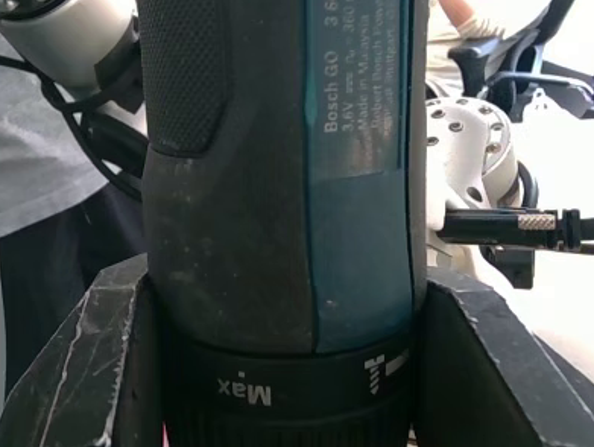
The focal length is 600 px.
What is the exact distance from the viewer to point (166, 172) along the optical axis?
0.07 meters

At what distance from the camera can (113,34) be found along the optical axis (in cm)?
26.7

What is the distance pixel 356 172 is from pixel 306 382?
0.03m

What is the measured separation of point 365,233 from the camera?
71 millimetres

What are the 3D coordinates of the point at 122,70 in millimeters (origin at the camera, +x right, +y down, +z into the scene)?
(-83, -73, 278)

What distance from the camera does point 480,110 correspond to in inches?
9.35

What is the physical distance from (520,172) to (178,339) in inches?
7.89

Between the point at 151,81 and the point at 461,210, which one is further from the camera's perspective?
the point at 461,210

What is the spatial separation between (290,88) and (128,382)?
3.6 centimetres

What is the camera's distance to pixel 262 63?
0.208 feet

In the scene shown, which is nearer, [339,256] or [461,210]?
[339,256]

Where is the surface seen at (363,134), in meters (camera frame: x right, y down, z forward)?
(0.007, -0.010, 0.067)

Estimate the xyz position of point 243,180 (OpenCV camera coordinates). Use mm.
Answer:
(-6, -5, 67)

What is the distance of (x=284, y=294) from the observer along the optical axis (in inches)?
2.79

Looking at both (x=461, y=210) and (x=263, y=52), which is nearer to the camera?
(x=263, y=52)

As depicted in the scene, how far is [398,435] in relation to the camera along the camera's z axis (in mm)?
85

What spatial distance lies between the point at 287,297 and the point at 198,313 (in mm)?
12

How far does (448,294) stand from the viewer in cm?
7.9

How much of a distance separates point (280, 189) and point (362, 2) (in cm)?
2.2

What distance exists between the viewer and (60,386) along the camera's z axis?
0.06 meters
